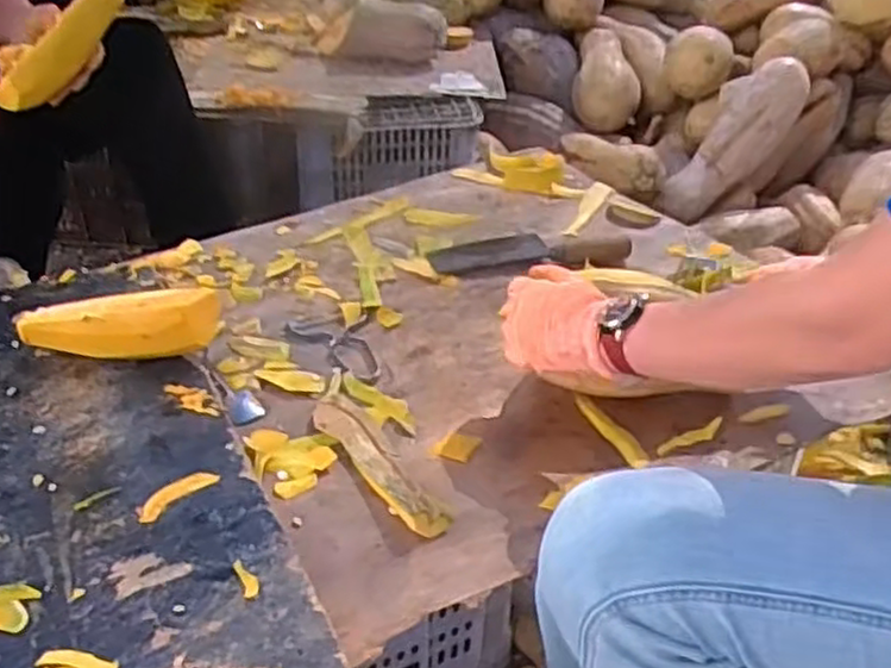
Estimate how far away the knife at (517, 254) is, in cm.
109.7
